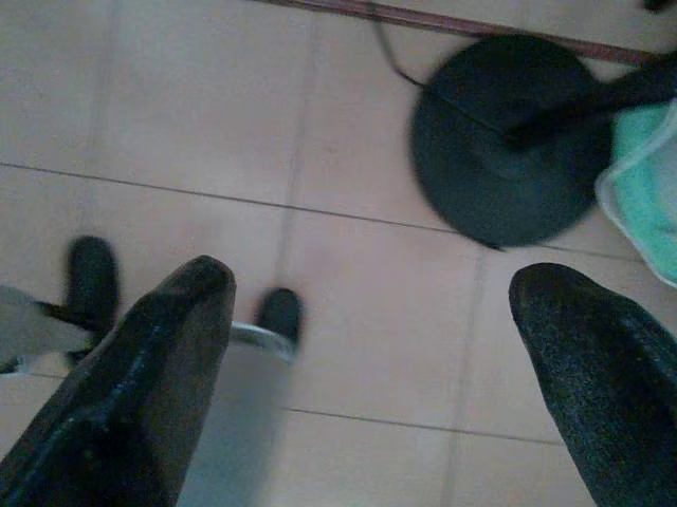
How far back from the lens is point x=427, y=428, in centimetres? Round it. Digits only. 67
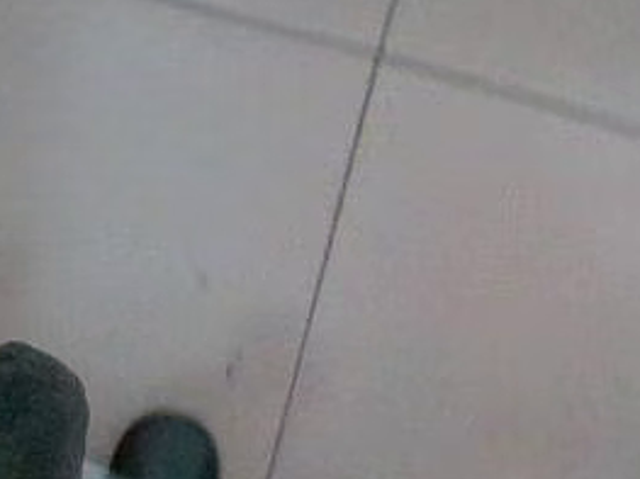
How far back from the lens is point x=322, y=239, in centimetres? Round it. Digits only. 66
